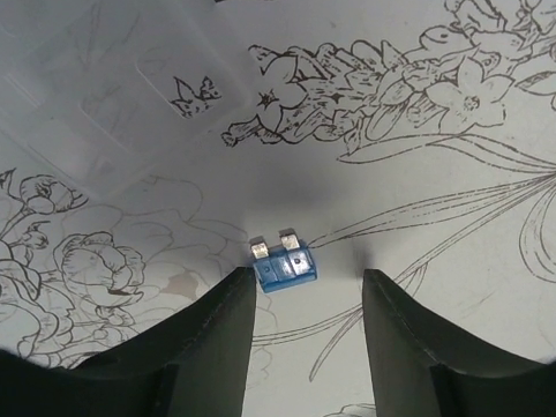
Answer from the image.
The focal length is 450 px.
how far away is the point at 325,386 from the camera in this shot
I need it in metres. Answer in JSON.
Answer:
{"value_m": 0.189}
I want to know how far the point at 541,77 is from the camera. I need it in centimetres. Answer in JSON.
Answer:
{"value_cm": 11.4}
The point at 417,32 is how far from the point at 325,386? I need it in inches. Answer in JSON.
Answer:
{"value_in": 5.7}
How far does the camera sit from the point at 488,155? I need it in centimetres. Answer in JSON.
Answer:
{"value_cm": 12.7}
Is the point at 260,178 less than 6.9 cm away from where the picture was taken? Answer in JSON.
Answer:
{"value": false}
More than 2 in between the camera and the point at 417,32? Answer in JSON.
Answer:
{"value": true}
